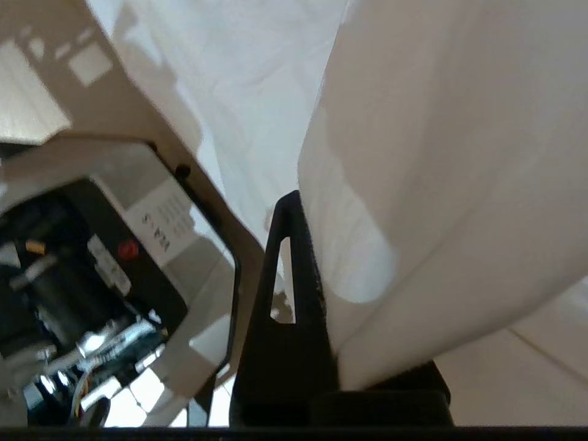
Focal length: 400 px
Given the point at (x=116, y=149) and the point at (x=82, y=62), the farther one from the lens is the point at (x=82, y=62).
Comparing the point at (x=244, y=48) with the point at (x=124, y=267), the object at greater depth is the point at (x=124, y=267).
The depth of the point at (x=66, y=35) exceeds that of the point at (x=127, y=342) by 31cm.
The range from the camera to the point at (x=53, y=82) is 98cm.
The vector from the point at (x=66, y=35) to the point at (x=116, y=149) has a length of 54cm.
The point at (x=244, y=48) and the point at (x=53, y=82) are 93cm apart.
Taking depth into account, the point at (x=127, y=342) and the point at (x=82, y=62) are 72cm apart.
